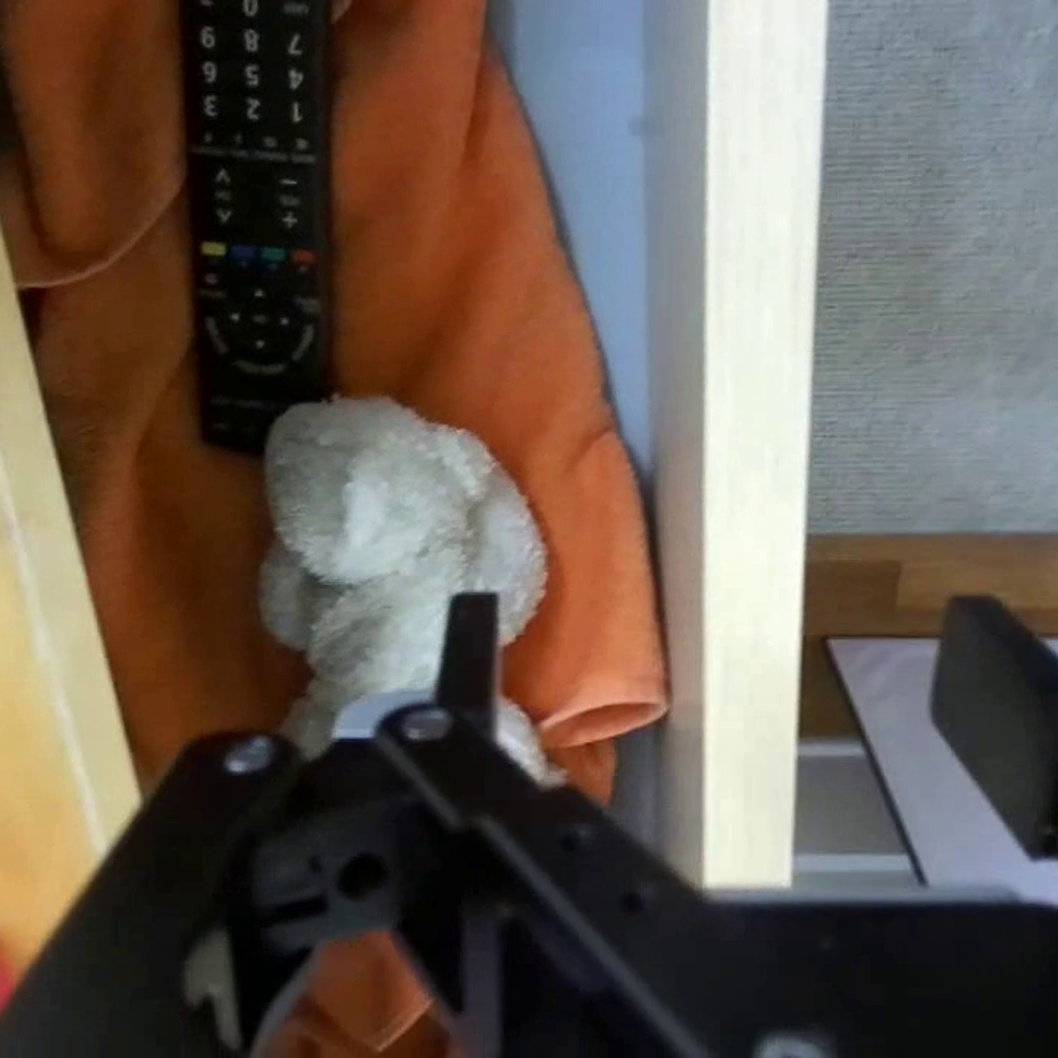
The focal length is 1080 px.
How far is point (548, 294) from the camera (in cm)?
40.3
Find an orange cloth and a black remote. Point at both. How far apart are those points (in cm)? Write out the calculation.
Orange cloth: at (509, 296), depth ≈ 40.1 cm
Black remote: at (259, 221), depth ≈ 37.7 cm
Gap in the image plane ≈ 9.0 cm
Depth gap = 40.1 - 37.7 = 2.4 cm
Straight-line distance = √(gap in the image plane² + depth gap²) = √(9.0² + 2.4²) = 9.3 cm
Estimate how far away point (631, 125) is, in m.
0.386
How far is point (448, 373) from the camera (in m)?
0.408
